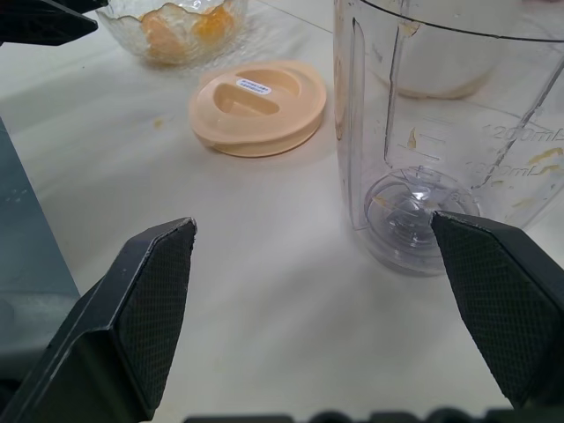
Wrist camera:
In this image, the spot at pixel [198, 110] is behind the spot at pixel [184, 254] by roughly 0.22 metres.
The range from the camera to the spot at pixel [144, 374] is 0.06 metres.
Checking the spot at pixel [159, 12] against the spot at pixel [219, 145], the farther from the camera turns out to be the spot at pixel [159, 12].
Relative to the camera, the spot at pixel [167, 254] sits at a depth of 0.08 metres.
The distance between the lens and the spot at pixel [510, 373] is 0.07 metres.
